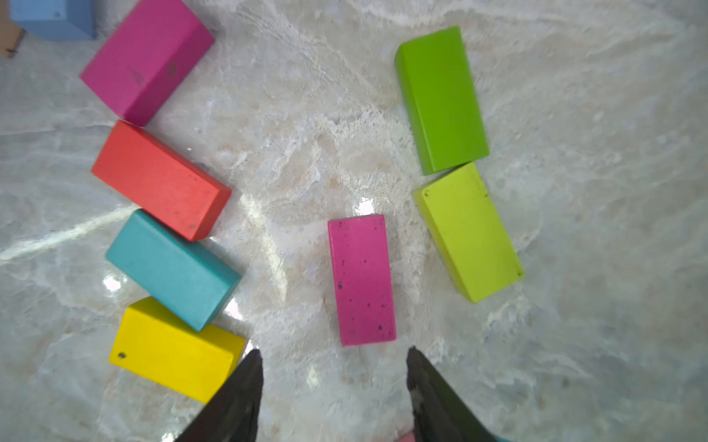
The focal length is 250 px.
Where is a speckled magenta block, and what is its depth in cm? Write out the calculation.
Position in the image: (362, 279)
Endpoints: (355, 217), (369, 343)
Apparent size = √((369 − 355)² + (343 − 217)²) = 127 px
Actual size ≈ 6.0 cm
Distance = focal length × actual size ÷ apparent size = 250 × 6.0 ÷ 127 = 11.8 cm
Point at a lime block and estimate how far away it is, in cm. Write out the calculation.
Position in the image: (467, 232)
Endpoints: (442, 177), (497, 291)
Apparent size = √((497 − 442)² + (291 − 177)²) = 127 px
Actual size ≈ 5.9 cm
Distance = focal length × actual size ÷ apparent size = 250 × 5.9 ÷ 127 = 11.6 cm
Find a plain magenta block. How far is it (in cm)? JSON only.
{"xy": [146, 58], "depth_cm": 11.9}
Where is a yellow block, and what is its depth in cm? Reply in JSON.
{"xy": [173, 348], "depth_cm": 12.6}
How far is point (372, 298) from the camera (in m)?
0.12
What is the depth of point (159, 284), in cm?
12.4
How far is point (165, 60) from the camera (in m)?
0.12
